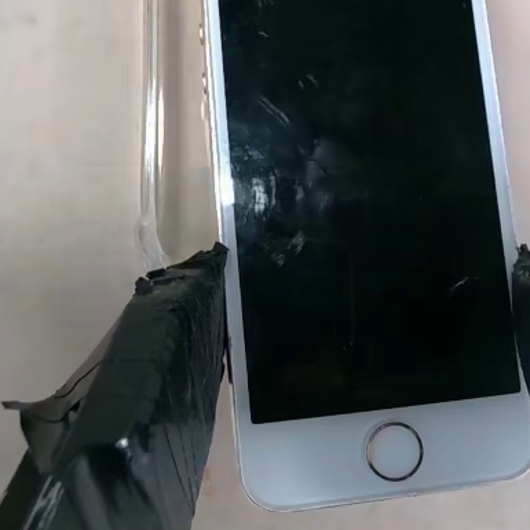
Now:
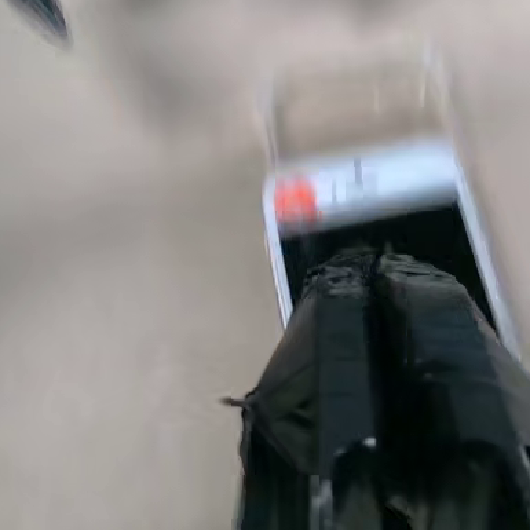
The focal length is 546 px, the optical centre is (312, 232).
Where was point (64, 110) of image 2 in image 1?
out of view
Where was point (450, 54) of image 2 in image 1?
out of view
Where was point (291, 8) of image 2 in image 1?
out of view
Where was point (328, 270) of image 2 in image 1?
on the gripper
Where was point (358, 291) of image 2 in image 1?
on the gripper
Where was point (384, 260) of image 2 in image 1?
on the gripper
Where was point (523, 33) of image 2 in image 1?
out of view
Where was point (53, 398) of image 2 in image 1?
out of view
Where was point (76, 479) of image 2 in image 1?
out of view
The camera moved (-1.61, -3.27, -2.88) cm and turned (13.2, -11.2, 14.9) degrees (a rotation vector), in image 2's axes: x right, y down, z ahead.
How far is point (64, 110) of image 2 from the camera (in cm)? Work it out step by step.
Same point in image 1: out of view, so can't triangulate
Depth ≈ 17.4 cm
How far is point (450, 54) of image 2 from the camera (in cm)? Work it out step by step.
Same point in image 1: out of view, so can't triangulate
Depth ≈ 17.6 cm
